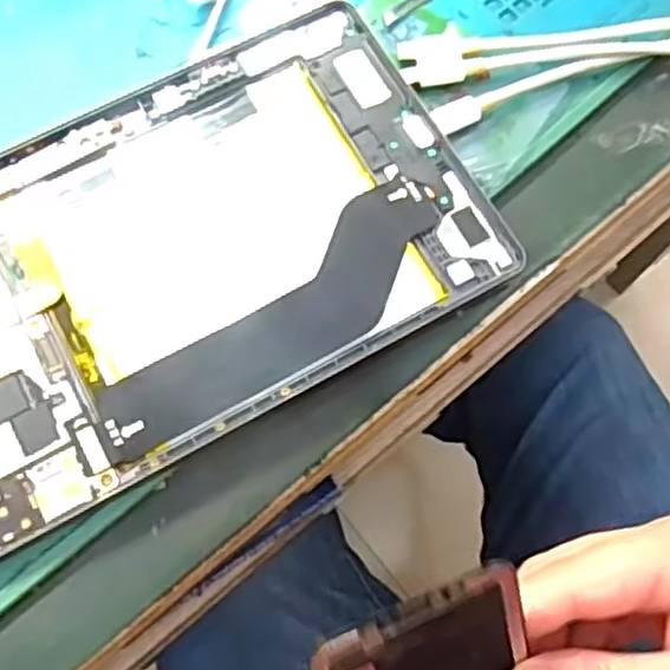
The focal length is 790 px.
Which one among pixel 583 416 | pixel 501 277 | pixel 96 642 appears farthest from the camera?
pixel 583 416

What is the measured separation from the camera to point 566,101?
29.0 cm

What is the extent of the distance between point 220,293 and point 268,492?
2.66 inches

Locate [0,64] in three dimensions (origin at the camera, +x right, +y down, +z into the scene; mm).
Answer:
(-127, -103, 300)

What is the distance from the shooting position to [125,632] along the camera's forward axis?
246 millimetres

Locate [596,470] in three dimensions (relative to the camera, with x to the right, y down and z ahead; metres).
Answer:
(0.176, 0.091, 0.530)

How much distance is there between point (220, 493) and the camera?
25.2 cm

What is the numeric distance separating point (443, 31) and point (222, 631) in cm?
39.1

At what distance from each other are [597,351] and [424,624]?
1.288ft

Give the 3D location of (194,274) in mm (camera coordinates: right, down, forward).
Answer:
(-48, -21, 268)

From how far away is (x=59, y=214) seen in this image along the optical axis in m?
0.274

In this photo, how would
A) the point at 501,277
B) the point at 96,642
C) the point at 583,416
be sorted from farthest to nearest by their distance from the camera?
1. the point at 583,416
2. the point at 501,277
3. the point at 96,642

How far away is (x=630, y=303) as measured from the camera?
110.3 cm

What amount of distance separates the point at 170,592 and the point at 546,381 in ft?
1.287

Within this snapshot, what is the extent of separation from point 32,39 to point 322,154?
0.124m

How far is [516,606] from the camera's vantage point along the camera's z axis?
24.1cm

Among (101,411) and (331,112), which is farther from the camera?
(331,112)

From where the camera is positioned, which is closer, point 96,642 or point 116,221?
point 96,642

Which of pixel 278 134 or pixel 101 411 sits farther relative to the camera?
pixel 278 134

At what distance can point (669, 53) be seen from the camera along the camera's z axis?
295 millimetres

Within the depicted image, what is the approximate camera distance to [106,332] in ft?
0.854

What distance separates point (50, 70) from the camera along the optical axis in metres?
0.300

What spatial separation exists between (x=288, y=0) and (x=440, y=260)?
0.126 m
